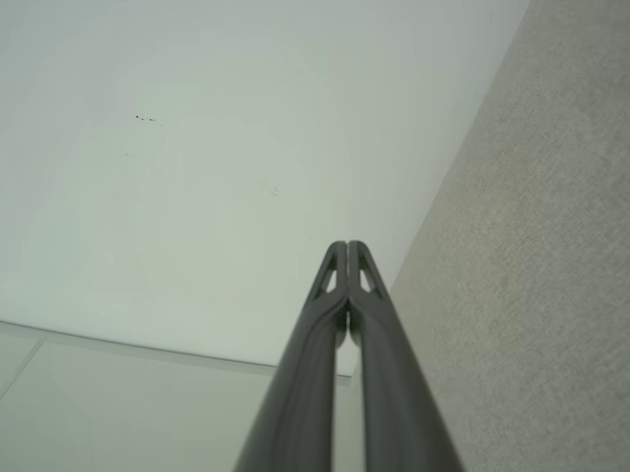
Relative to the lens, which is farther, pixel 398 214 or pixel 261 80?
pixel 398 214

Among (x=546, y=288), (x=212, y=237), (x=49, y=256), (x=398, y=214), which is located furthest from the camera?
(x=49, y=256)

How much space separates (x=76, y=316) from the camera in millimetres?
979

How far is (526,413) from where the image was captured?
183mm

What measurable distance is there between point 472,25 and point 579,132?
1.203 ft

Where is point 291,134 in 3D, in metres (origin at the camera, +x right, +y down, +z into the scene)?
(-0.043, -0.186, 0.588)

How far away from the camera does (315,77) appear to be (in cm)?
52.5

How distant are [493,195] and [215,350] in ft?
3.046

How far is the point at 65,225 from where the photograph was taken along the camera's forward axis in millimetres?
777

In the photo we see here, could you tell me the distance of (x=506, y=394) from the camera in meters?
0.202

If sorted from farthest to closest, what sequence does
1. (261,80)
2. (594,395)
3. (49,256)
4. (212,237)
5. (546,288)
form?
(49,256) > (212,237) > (261,80) > (546,288) > (594,395)

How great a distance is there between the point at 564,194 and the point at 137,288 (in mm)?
933

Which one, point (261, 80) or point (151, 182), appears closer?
point (261, 80)

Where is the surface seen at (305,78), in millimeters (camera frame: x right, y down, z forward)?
(-15, -261, 529)

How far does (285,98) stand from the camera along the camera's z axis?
1.815ft

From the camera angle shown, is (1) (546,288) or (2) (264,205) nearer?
(1) (546,288)

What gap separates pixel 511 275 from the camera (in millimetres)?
220

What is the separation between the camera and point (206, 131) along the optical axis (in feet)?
2.005

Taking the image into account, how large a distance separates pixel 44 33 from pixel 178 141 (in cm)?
25.2

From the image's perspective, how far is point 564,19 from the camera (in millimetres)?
218

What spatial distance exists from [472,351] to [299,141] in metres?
0.462

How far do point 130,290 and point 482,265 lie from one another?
880mm

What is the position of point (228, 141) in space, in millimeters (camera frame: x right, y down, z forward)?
(-160, -177, 617)
